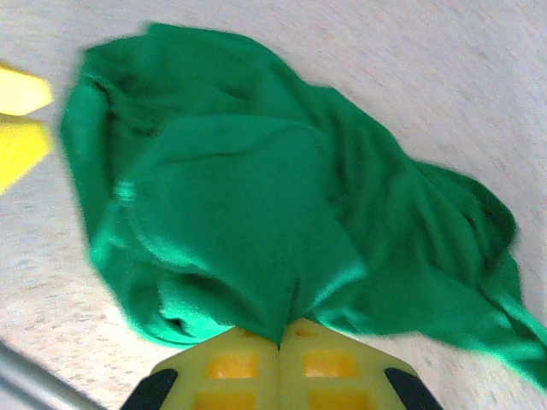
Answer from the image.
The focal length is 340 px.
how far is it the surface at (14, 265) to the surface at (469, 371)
Roughly 40.6cm.
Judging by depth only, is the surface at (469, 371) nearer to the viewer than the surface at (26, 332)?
yes
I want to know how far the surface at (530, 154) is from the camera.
Around 27.6cm.
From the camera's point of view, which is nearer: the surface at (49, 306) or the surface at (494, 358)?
Closer: the surface at (494, 358)
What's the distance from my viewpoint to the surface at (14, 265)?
31.5cm, roughly.
